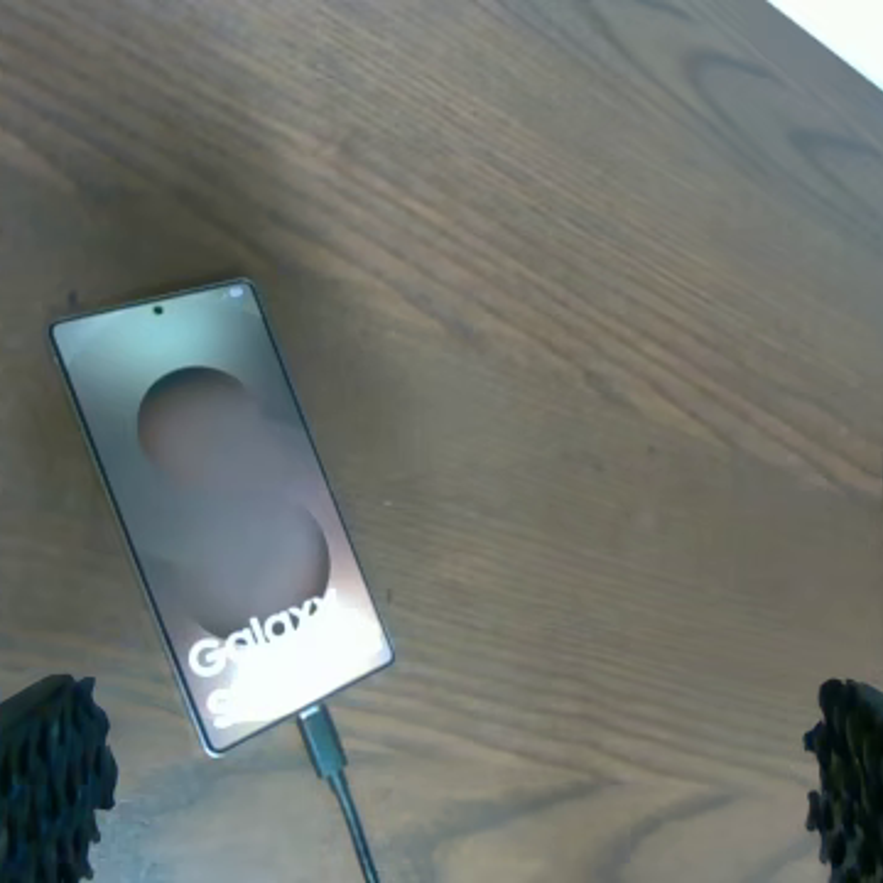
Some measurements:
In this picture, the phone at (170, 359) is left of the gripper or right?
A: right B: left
B
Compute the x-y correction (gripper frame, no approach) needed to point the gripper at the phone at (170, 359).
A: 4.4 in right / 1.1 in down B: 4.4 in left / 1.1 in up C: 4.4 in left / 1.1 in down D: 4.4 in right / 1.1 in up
C
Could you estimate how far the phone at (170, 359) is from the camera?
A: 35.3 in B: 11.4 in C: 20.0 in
B
